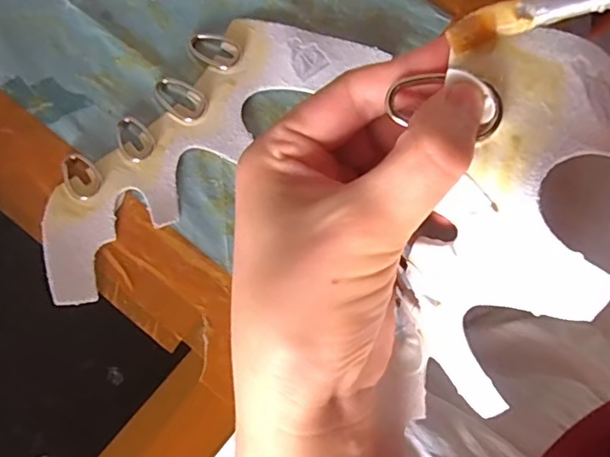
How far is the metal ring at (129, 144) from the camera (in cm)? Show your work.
Endpoints: (134, 117), (134, 162)
Physical span ≈ 2.5 cm
Span in the image = 162 - 117 = 45 px
Focal length ≈ 510 px
Distance from the camera = focal length · physical span / span in the image = 510 · 2.5 / 45 = 28.3 cm
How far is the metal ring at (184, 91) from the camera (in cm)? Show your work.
Endpoints: (156, 83), (203, 114)
Physical span ≈ 3.2 cm
Span in the image = √((203 - 156)² + (114 - 83)²) = 56 px
Distance from the camera = focal length · physical span / span in the image = 510 · 3.2 / 56 = 29.1 cm
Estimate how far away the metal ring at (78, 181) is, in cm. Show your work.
Endpoints: (82, 154), (82, 201)
Physical span ≈ 2.6 cm
Span in the image = 201 - 154 = 47 px
Distance from the camera = focal length · physical span / span in the image = 510 · 2.6 / 47 = 28.2 cm
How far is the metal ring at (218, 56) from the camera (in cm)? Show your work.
Endpoints: (191, 38), (237, 63)
Physical span ≈ 3.1 cm
Span in the image = √((237 - 191)² + (63 - 38)²) = 52 px
Distance from the camera = focal length · physical span / span in the image = 510 · 3.1 / 52 = 30.4 cm
